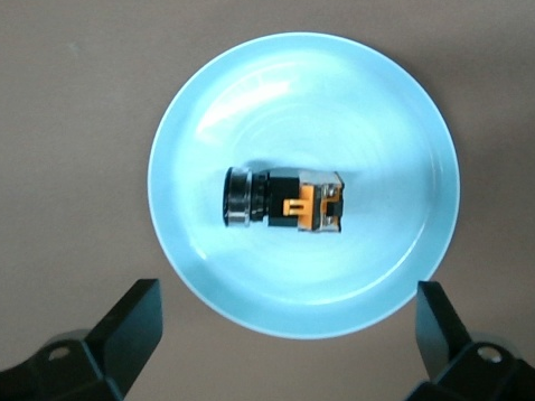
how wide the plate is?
18.6 centimeters.
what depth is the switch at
24.0 centimeters.
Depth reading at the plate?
25.7 centimeters.
